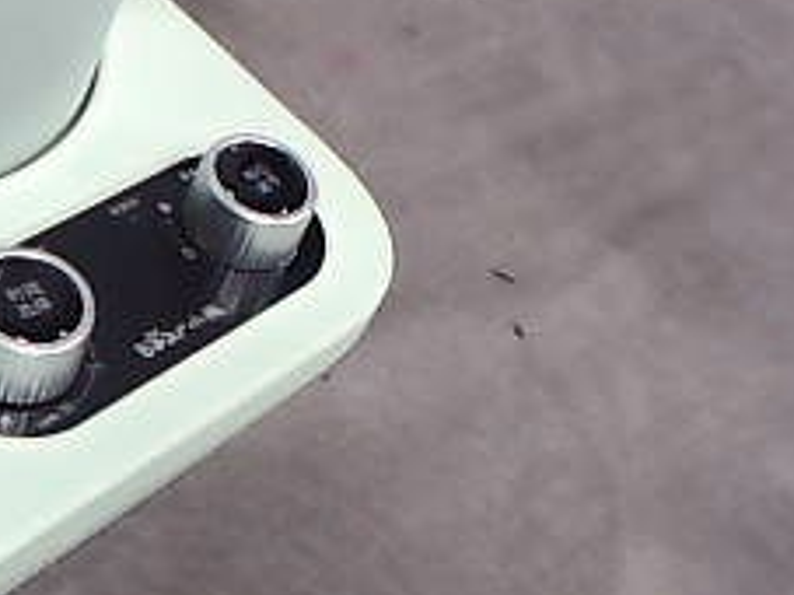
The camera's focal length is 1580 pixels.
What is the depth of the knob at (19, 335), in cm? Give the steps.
Actual size ≈ 3.7 cm
Edges: (19, 250), (19, 404)
Size in pixels = 404 − 250 = 154 px
Distance = focal length × actual size / size in pixels = 1580 × 3.7 / 154 = 38.0 cm
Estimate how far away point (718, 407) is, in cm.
54.3
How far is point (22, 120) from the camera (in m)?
0.405
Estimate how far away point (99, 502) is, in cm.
37.2
